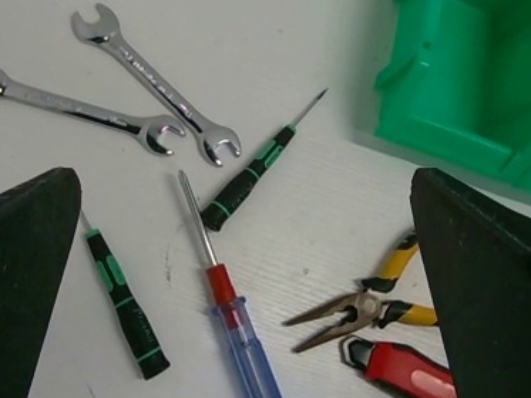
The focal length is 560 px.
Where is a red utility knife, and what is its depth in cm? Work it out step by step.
Location: (396, 367)
Edge pixels: (395, 395), (419, 353)
Apparent size = sqrt((419 - 395)^2 + (395 - 353)^2) = 48 px
Real size: about 3.2 cm
Distance from the camera = focal length * real size / apparent size = 560 * 3.2 / 48 = 37.3 cm
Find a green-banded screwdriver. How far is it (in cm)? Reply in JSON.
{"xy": [238, 189], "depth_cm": 38.2}
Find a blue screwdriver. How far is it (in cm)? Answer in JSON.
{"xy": [256, 380], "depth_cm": 34.6}
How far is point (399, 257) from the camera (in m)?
0.398
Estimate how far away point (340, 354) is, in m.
0.377
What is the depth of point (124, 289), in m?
0.344
